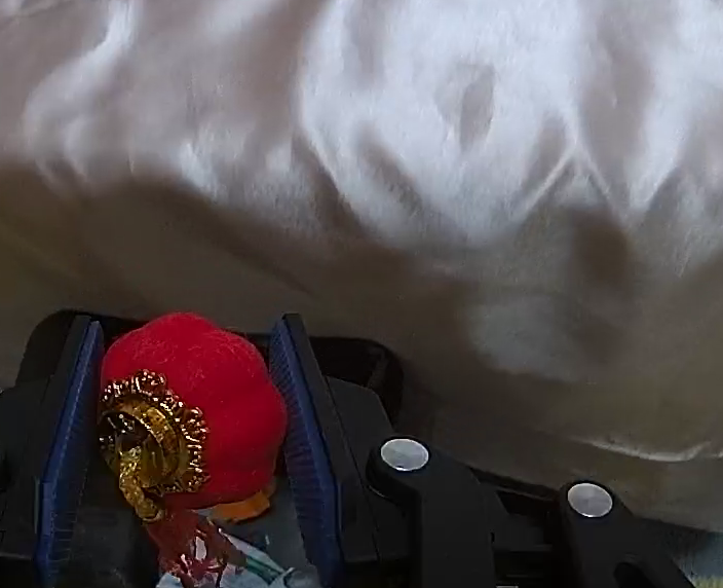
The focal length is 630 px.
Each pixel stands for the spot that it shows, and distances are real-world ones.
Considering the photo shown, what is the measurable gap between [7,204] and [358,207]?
111 millimetres

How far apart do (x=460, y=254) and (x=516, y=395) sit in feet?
0.332

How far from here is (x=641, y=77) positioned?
15.3 centimetres

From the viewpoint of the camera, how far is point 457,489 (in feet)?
0.271

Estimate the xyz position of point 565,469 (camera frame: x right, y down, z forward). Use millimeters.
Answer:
(112, 94, 318)

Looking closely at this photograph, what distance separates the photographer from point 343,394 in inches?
4.11

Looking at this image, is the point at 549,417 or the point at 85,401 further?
the point at 549,417

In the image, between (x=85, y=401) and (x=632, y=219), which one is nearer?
(x=85, y=401)

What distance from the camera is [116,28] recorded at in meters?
0.177

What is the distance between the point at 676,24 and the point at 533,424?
0.170 m

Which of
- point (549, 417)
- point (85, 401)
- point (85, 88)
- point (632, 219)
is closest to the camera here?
point (85, 401)

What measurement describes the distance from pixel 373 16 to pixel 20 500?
15.3 cm

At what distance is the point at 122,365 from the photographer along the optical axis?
0.350ft

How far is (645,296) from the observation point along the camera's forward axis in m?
0.167

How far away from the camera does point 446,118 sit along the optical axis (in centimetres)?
15.3

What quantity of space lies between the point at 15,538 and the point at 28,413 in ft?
0.084

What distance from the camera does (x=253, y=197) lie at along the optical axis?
0.157 m

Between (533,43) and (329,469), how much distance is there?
12.8 cm

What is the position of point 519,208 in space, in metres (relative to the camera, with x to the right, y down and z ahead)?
(0.039, -0.019, 0.150)

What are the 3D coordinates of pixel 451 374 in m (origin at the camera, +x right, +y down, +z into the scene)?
(0.035, 0.031, 0.241)

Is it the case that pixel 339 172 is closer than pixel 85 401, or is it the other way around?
pixel 85 401

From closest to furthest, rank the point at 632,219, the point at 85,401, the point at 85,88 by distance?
the point at 85,401
the point at 632,219
the point at 85,88

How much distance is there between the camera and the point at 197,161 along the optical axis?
0.509 feet
